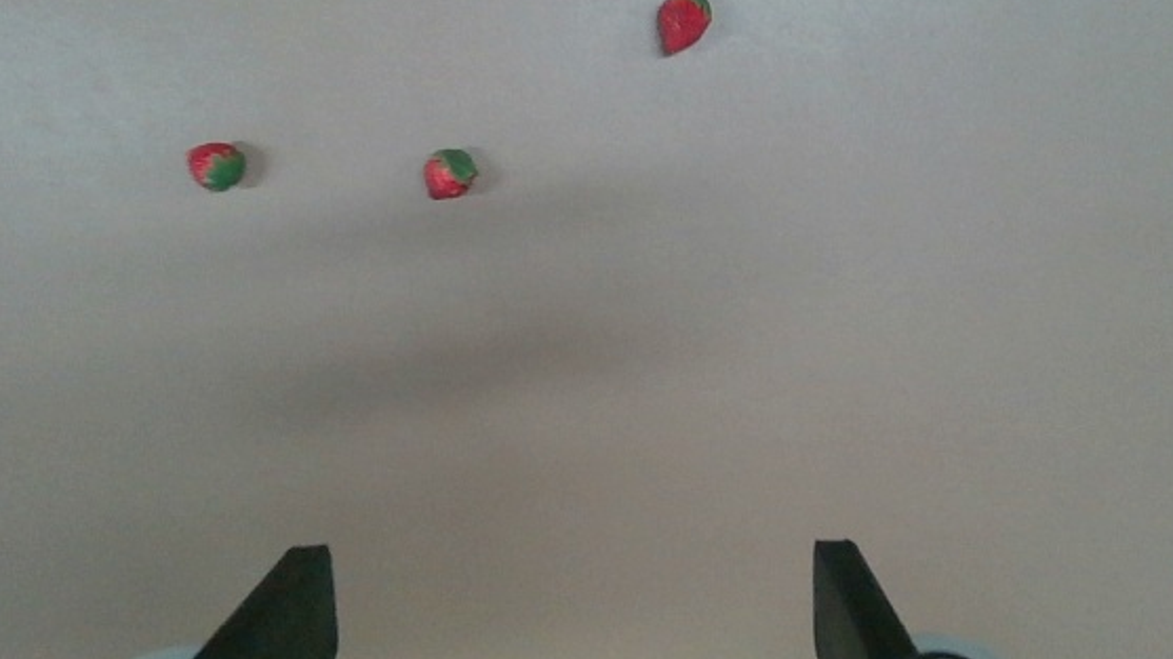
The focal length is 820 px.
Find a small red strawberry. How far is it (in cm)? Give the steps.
Pixel: (687, 13)
Endpoints: (661, 30), (708, 7)
Apparent size = sqrt((708 - 661)^2 + (30 - 7)^2) = 52 px
Real size ≈ 3.2 cm
Distance from the camera = focal length * real size / apparent size = 820 * 3.2 / 52 = 50.5 cm
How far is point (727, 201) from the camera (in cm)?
54.9
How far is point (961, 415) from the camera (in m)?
0.583
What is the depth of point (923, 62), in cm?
52.7
